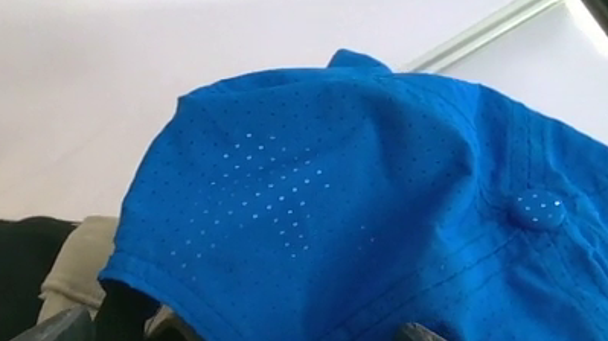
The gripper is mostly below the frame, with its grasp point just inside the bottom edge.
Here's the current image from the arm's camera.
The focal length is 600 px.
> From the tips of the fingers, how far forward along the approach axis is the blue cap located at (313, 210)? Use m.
0.031 m.
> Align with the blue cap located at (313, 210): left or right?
Right.
